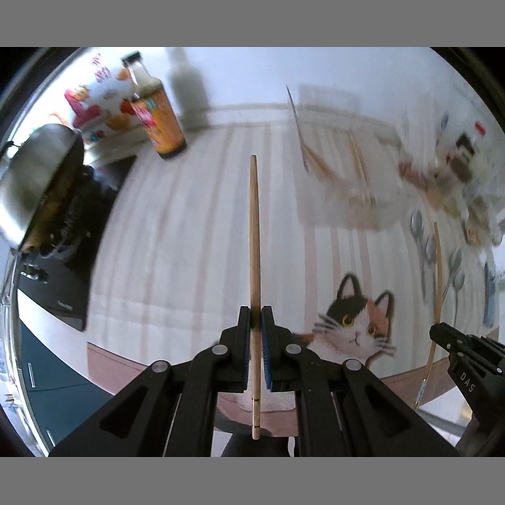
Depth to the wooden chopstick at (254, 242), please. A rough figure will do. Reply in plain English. The wooden chopstick at (254, 242) is at a depth of 5 inches.
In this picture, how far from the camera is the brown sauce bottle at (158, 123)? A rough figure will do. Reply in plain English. The camera depth at the brown sauce bottle at (158, 123) is 9 inches.
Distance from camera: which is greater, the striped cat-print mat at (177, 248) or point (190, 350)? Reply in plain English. Checking the striped cat-print mat at (177, 248) against point (190, 350), the farther from the camera turns out to be the striped cat-print mat at (177, 248).
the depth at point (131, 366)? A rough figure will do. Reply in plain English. Point (131, 366) sits 8 inches from the camera.
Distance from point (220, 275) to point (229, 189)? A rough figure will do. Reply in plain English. From point (229, 189) to point (220, 275) it is 5 inches.
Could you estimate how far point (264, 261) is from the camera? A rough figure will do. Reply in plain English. The depth of point (264, 261) is 10 inches.
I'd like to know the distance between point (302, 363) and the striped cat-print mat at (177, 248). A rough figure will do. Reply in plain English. From point (302, 363) to the striped cat-print mat at (177, 248) it is 10 inches.
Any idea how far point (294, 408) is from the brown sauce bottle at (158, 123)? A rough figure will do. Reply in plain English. The distance from point (294, 408) to the brown sauce bottle at (158, 123) is 19 inches.
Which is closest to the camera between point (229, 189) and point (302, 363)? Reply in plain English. When point (229, 189) and point (302, 363) are compared by distance to the camera, the closer is point (302, 363).
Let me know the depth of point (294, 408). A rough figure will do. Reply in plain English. Looking through the camera, point (294, 408) is about 7 inches away.
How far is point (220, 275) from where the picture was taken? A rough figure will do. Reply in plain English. The camera is separated from point (220, 275) by 10 inches.
